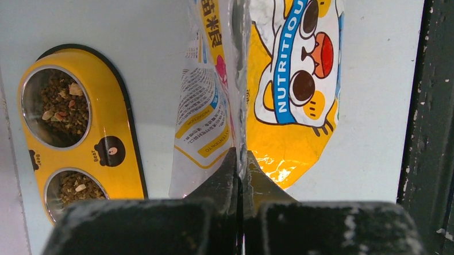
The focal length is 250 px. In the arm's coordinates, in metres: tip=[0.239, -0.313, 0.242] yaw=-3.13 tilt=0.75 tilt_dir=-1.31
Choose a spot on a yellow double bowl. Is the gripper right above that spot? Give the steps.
Yellow double bowl: pixel (102, 155)
Spot straight below the gripper: (277, 112)
Error right in the image ≈ -0.275 m
Error up in the image ≈ -0.072 m
Image right, in the arm's axes = (cos(yaw), sin(yaw)) = (cos(-3.13), sin(-3.13)) = (-1.000, -0.012)
Image up, in the arm's axes = (-sin(yaw), cos(yaw)) = (0.012, -1.000)
Move = error right × image right + error up × image up = -0.275 × (-1.000, -0.012) + (-0.072) × (0.012, -1.000) = (0.274, 0.075) m
Target = tip + move = (0.239, -0.313) + (0.274, 0.075) = (0.513, -0.238) m
Length of the move = √(0.274² + 0.075²) = 0.284 m
Lined up (within 0.02 m)? 0.284 ≥ 0.02, so no
